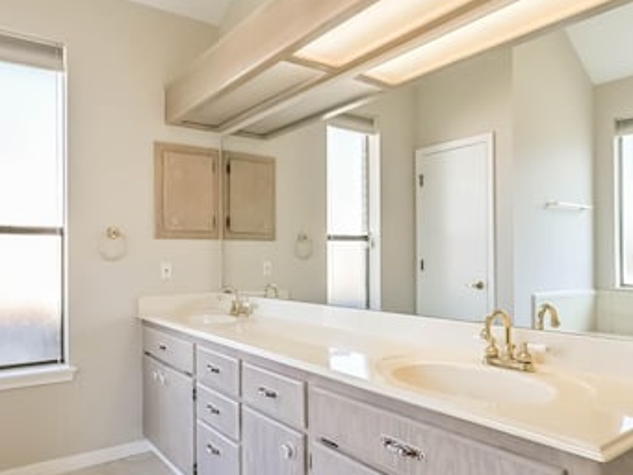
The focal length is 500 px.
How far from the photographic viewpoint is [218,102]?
2796 millimetres

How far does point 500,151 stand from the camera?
1.78 meters

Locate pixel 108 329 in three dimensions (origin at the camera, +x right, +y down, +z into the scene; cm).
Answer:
(-122, 54, 283)

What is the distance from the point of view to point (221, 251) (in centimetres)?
325

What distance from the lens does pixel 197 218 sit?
10.4ft

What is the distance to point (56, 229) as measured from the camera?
8.83 feet

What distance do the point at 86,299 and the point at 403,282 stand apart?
181 centimetres

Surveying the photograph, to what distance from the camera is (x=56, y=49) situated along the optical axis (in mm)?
2711

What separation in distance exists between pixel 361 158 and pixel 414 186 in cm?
36

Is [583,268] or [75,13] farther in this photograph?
[75,13]

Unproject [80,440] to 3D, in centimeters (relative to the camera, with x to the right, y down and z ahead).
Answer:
(-134, 115, 270)

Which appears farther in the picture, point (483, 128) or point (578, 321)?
point (483, 128)

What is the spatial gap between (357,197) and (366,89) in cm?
48

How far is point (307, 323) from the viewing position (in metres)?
2.50

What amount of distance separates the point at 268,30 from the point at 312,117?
52cm

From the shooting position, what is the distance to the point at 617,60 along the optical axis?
1.50 meters

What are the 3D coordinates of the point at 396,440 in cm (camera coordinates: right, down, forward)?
(20, 53, 131)

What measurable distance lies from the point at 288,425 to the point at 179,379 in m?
1.00

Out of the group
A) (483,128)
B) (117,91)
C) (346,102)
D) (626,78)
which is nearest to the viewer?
(626,78)

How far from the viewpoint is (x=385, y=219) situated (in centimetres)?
221

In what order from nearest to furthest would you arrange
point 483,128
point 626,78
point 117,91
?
point 626,78 < point 483,128 < point 117,91

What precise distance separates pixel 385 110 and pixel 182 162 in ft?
4.85
